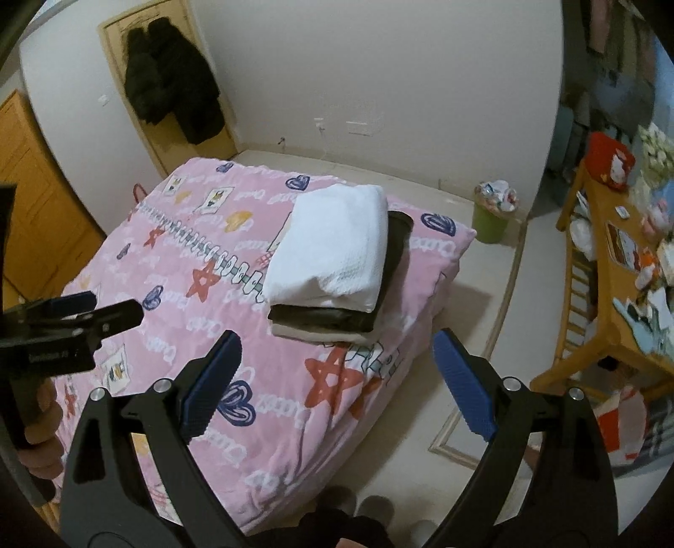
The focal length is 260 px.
Prompt: Depth check: is pixel (x=532, y=208) in front of pixel (x=451, y=435) from the camera's point of view? (yes/no)
Response: no

Prompt: So how far away from us is pixel (x=453, y=116) in this picture? (Unit: feet)
Response: 3.9 feet

Prompt: Pixel (x=447, y=119) and pixel (x=195, y=92): which of them is farther from the lens?
Response: pixel (x=195, y=92)

Prompt: Pick the farther one: pixel (x=422, y=143) or pixel (x=326, y=232).
Response: pixel (x=422, y=143)

Prompt: Taking depth into account, what's the distance between pixel (x=451, y=435) and pixel (x=447, y=119)? (Unit: feet)
Response: 5.0 feet

